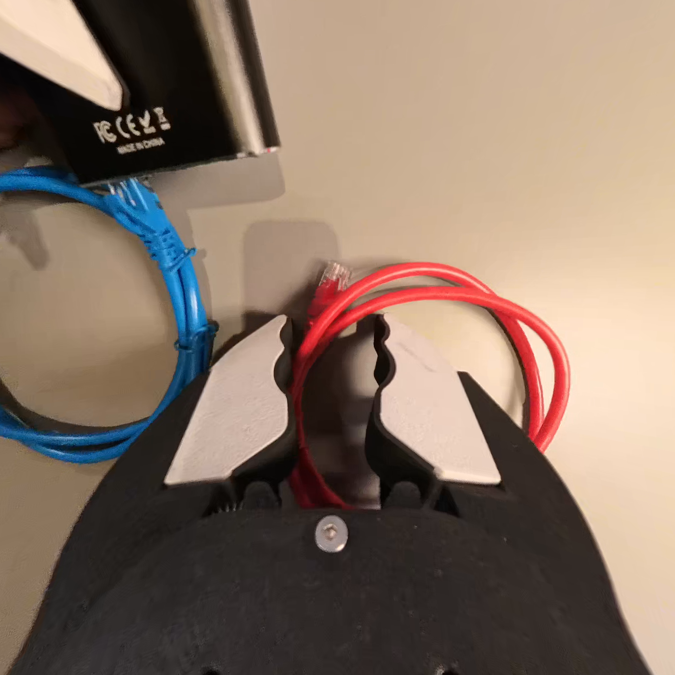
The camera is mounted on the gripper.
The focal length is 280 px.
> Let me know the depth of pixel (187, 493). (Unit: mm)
60 mm.
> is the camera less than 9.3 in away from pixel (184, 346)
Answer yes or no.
Yes.
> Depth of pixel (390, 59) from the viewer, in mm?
136 mm.
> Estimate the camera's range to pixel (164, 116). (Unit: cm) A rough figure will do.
8 cm.
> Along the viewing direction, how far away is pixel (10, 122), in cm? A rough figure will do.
12 cm.
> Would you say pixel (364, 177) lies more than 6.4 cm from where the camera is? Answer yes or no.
Yes.
